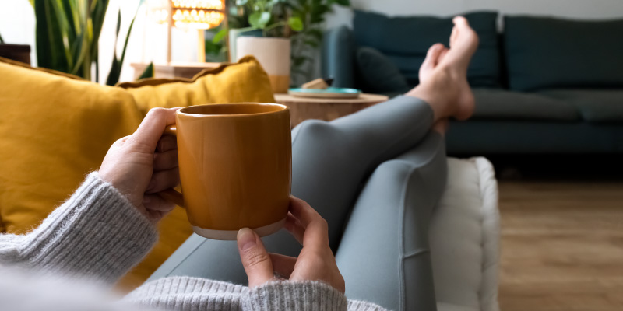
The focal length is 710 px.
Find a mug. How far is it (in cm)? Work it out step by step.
Pixel: (233, 168)
Opposite edges: (233, 104), (234, 238)
Apparent span = √((234 - 233)² + (238 - 104)²) = 134 px
Actual span ≈ 10.0 cm
Depth = focal length · actual span / apparent span = 710 · 10.0 / 134 = 53.0 cm
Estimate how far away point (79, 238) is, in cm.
57.6
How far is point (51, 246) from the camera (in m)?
0.57
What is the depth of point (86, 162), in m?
0.74
